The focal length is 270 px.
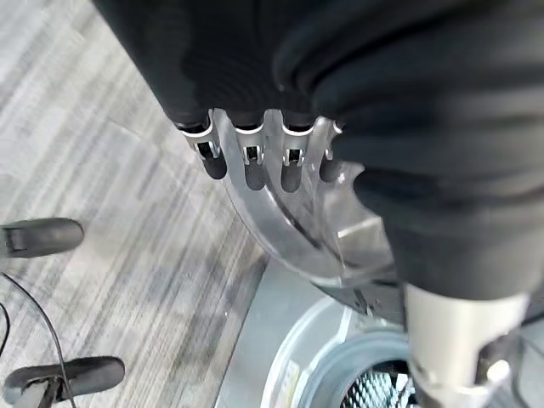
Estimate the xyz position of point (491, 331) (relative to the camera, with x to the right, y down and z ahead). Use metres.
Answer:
(0.051, 0.027, 0.064)

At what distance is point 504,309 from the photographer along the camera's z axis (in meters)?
0.061

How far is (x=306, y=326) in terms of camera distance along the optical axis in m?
0.465

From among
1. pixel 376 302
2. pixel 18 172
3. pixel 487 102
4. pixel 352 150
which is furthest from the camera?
pixel 18 172

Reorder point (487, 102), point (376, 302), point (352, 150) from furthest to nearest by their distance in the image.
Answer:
point (376, 302) > point (352, 150) > point (487, 102)

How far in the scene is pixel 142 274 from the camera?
0.557 m

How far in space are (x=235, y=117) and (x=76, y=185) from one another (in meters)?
0.545

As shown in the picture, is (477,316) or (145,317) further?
(145,317)

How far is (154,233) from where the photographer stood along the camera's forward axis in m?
0.571

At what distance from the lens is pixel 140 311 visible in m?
0.551

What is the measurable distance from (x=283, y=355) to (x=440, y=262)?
0.474m

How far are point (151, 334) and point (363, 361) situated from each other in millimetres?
420

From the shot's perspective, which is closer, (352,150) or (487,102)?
(487,102)

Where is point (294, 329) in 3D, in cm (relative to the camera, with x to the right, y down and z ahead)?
(3.1, 19.8, 48.3)

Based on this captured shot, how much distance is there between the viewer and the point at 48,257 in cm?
49.4

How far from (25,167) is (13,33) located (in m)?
0.250

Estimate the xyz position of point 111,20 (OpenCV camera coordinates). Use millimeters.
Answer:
(-39, -47, 62)

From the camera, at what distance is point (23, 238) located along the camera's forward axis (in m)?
0.467

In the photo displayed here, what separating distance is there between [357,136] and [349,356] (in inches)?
16.75

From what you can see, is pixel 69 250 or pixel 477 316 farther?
pixel 69 250

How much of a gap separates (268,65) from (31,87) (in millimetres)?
658

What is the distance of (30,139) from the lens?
491 mm

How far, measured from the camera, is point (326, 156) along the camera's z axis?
0.515ft
